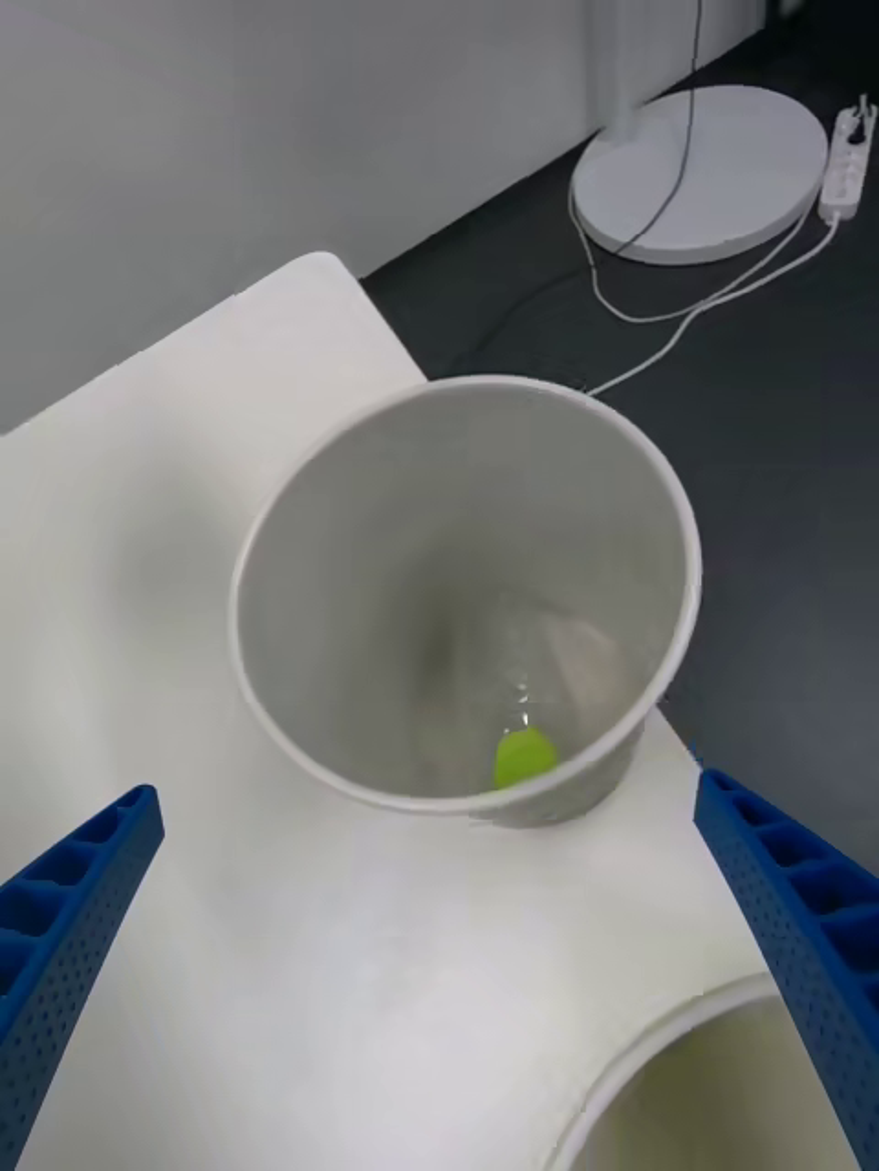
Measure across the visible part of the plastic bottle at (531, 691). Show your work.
Real span ≈ 4.5 cm
Opposite edges: (502, 691), (566, 693)
Span in pixels = sqrt((566 - 502)^2 + (693 - 691)^2) = 64 px
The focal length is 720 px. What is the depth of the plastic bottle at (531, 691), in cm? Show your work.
Distance from the camera = focal length * real span / span in pixels = 720 * 4.5 / 64 = 50.6 cm
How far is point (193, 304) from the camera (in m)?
1.672
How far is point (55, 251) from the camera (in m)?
1.447
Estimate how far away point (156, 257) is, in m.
1.552
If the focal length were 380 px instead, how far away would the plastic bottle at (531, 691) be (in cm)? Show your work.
Distance from the camera = focal length * real span / span in pixels = 380 * 4.5 / 64 = 26.7 cm
